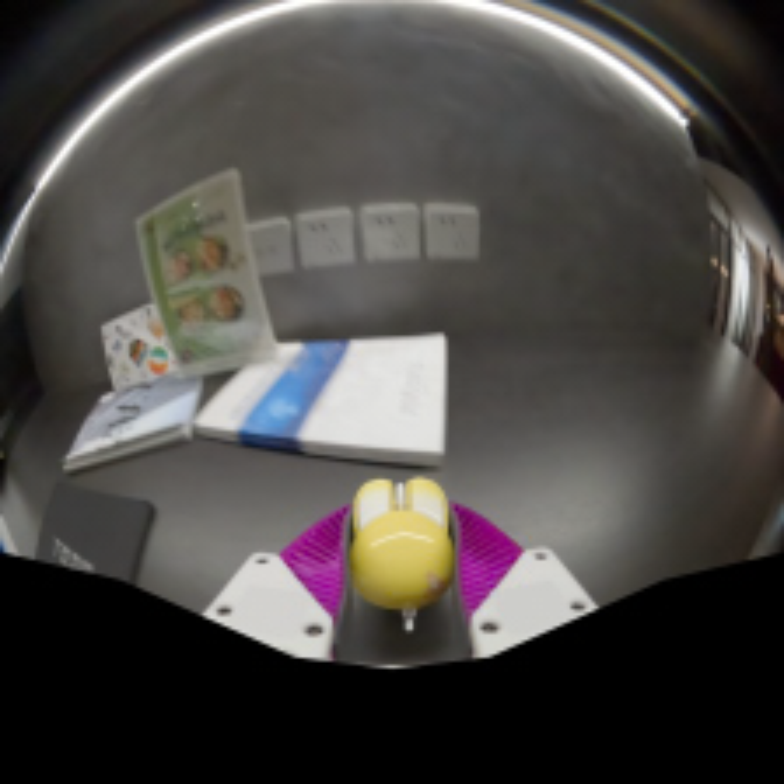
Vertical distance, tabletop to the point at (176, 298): 15.0 cm
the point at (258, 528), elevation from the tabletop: 0.0 cm
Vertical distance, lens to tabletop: 22.5 cm
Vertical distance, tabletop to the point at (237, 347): 4.6 cm
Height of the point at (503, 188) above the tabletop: 27.5 cm
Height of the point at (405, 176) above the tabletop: 28.6 cm
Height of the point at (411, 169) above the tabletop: 29.7 cm
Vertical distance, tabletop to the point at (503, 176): 29.9 cm
